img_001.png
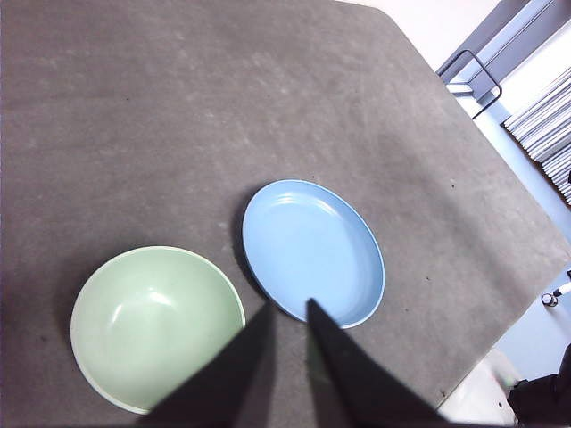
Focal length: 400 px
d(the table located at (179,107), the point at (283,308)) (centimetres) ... 30
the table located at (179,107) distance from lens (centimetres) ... 54
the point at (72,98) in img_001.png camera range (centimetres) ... 46
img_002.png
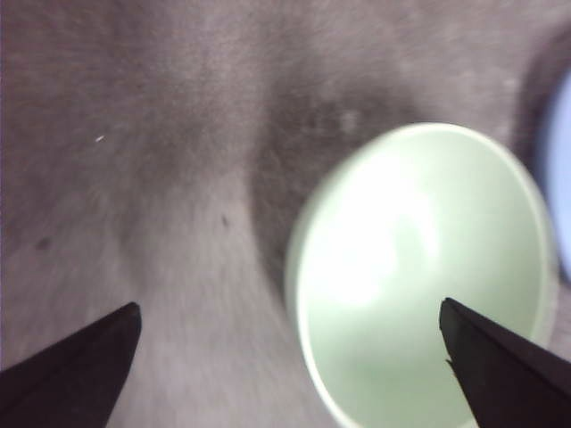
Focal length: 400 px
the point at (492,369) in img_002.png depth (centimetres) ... 9
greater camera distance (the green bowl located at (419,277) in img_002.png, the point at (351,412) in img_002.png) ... green bowl located at (419,277) in img_002.png
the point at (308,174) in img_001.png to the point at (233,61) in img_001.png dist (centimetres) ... 23
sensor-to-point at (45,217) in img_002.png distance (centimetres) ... 16
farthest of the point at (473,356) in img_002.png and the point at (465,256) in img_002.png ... point at (465,256) in img_002.png
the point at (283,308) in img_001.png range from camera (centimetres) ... 44
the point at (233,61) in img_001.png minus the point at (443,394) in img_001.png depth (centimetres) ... 15
